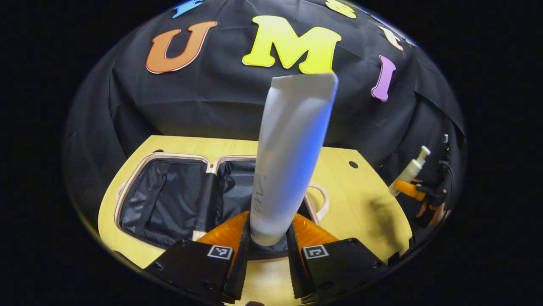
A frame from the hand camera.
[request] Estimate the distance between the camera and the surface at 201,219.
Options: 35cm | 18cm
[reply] 18cm
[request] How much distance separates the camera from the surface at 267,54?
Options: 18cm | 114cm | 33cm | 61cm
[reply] 33cm
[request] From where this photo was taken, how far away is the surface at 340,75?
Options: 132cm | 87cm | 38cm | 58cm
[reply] 38cm
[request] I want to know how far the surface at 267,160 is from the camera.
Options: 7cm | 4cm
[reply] 7cm
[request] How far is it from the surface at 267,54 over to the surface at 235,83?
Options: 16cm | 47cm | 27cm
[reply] 16cm
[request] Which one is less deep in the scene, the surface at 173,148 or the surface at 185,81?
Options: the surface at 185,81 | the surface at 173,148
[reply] the surface at 185,81
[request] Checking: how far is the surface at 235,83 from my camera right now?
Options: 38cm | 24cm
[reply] 38cm
